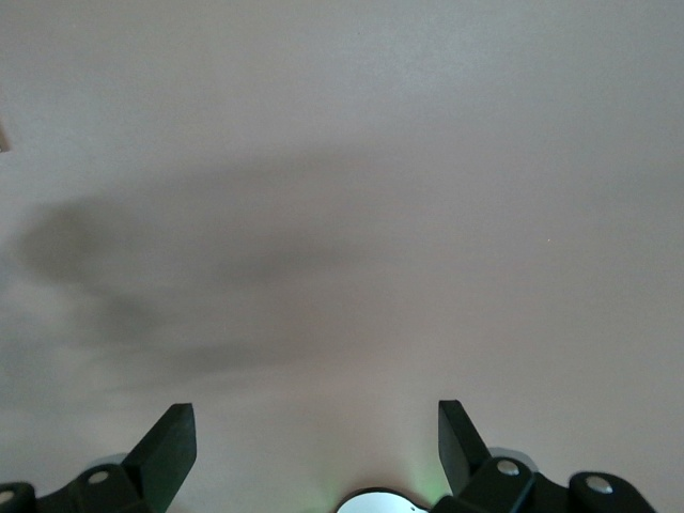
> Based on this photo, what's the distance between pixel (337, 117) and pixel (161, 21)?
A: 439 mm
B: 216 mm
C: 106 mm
B
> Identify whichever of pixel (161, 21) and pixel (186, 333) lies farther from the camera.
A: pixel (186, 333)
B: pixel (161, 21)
A
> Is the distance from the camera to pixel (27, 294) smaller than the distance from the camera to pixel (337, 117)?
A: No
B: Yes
A
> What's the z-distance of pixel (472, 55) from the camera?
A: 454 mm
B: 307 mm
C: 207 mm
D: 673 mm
A
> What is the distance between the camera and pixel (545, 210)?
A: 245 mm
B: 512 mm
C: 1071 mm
B
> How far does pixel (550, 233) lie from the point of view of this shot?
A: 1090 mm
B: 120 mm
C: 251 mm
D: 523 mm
D
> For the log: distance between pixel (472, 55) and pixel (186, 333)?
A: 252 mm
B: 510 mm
B
